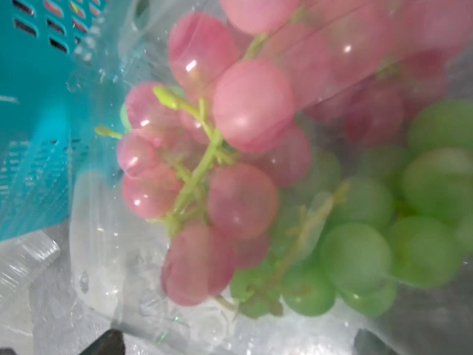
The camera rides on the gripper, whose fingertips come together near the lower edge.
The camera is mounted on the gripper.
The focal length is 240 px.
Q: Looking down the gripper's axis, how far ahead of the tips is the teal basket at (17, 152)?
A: 0.073 metres along the approach axis.
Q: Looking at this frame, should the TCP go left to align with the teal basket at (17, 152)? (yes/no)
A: Yes.
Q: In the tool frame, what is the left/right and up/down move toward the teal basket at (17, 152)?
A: Go 0.131 metres to the left and 0.052 metres up.
